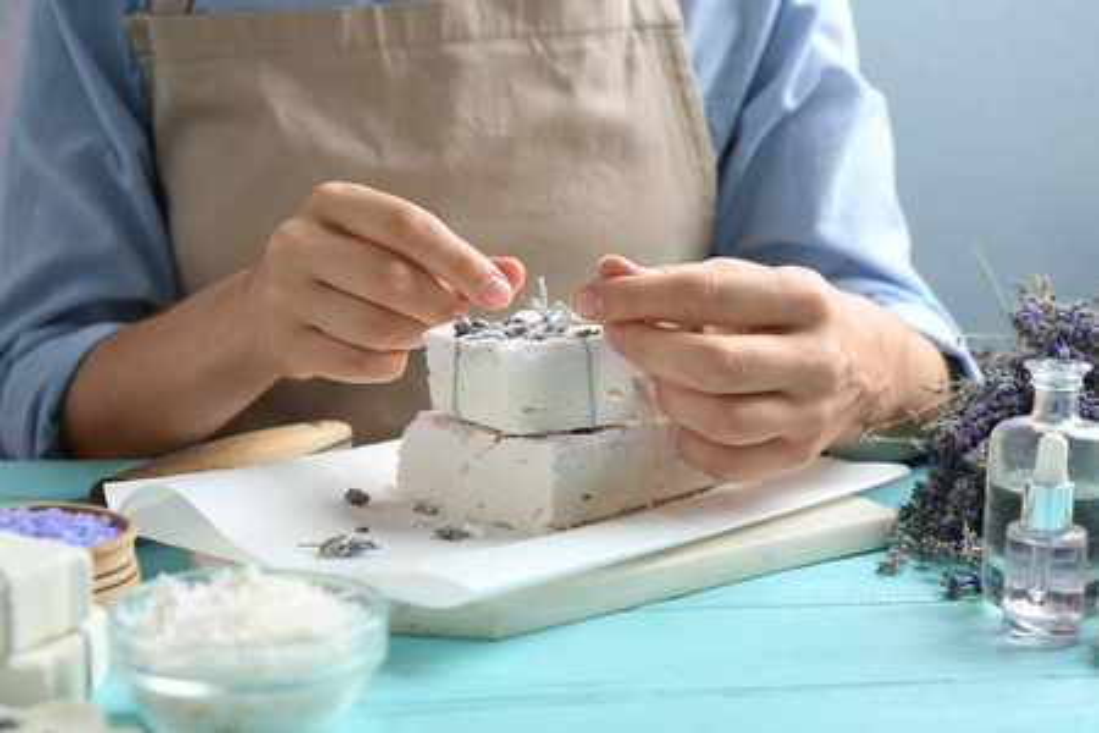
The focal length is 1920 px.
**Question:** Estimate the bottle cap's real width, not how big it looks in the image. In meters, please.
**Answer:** 0.022

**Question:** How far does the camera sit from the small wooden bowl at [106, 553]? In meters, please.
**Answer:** 0.782

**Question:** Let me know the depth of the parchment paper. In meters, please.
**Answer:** 0.905

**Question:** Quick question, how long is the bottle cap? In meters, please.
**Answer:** 0.040

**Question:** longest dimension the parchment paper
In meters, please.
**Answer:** 0.379

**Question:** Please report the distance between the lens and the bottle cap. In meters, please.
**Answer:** 0.804

